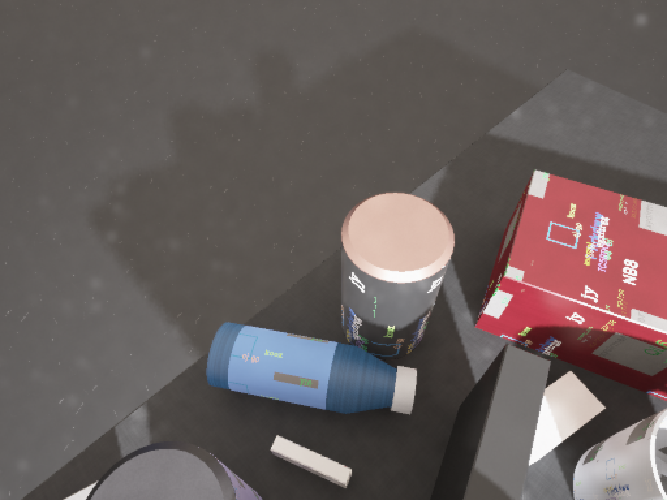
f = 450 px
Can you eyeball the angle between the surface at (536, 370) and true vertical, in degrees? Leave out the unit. 90
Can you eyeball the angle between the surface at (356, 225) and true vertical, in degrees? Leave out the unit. 88
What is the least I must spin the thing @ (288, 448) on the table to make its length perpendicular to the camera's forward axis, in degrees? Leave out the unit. 23
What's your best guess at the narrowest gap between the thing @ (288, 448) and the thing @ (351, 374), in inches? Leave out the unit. 0.9
